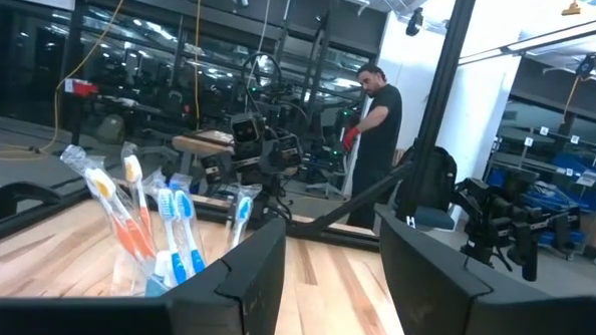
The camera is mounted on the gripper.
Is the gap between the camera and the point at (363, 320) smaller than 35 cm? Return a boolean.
false
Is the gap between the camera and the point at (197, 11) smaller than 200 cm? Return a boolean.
false
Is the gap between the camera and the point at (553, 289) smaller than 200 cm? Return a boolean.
false
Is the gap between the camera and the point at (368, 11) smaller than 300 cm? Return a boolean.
false
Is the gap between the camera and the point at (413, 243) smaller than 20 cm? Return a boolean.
true
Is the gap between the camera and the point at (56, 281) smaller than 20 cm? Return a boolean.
false
